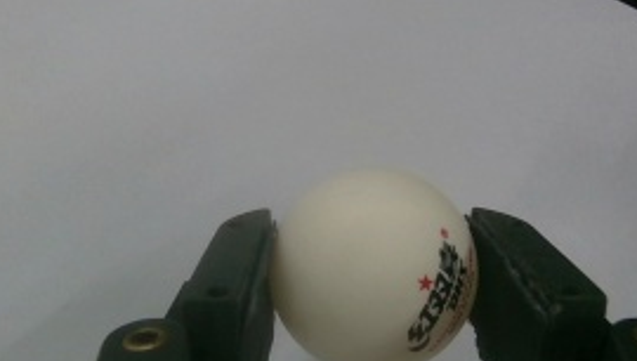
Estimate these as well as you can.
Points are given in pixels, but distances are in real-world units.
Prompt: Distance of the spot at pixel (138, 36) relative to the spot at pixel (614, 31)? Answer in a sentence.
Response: Measured point to point, the spot at pixel (614, 31) and the spot at pixel (138, 36) are 10.8 in apart.

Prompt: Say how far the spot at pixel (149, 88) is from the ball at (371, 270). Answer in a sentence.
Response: As the crow flies, the spot at pixel (149, 88) to the ball at (371, 270) is 6.7 in.

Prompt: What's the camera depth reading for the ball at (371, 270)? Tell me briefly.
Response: The ball at (371, 270) is at a depth of 2.8 in.

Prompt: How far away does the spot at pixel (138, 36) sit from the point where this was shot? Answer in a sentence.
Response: The photo places the spot at pixel (138, 36) at a depth of 9.2 in.

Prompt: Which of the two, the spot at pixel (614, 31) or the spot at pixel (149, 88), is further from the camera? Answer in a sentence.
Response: Depth comparison of the spot at pixel (614, 31) and the spot at pixel (149, 88): the farther is the spot at pixel (614, 31).

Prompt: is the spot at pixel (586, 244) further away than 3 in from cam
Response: yes

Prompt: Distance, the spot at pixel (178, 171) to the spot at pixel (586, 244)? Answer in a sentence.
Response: The distance separating the spot at pixel (178, 171) and the spot at pixel (586, 244) is roughly 6.3 in.

